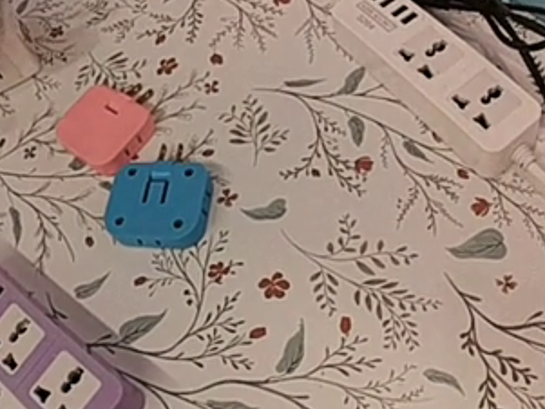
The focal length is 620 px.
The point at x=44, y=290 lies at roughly 39 cm from the camera.
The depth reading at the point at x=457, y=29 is 42 cm.
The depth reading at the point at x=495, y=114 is 34 cm.
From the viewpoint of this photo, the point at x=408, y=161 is 38 cm away.
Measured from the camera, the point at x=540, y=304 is 32 cm away.
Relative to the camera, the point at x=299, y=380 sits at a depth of 33 cm.
